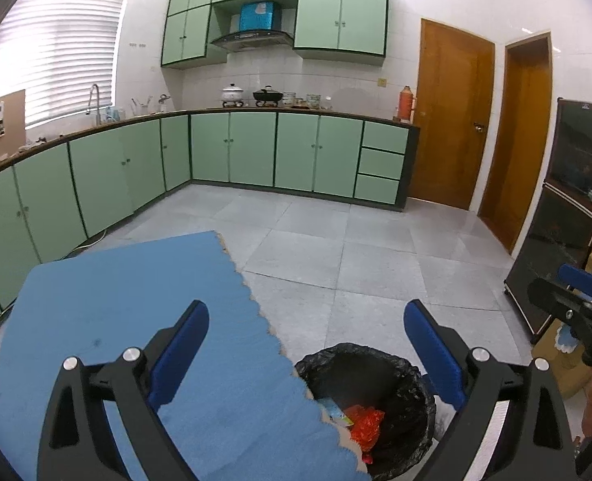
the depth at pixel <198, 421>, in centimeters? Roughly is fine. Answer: 21cm
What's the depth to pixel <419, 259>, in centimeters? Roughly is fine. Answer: 146cm
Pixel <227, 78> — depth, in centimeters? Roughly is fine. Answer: 235cm
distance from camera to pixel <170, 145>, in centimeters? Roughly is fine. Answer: 199cm
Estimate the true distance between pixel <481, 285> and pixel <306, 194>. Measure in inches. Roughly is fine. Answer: 64in
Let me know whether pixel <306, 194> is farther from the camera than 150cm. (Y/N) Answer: Y
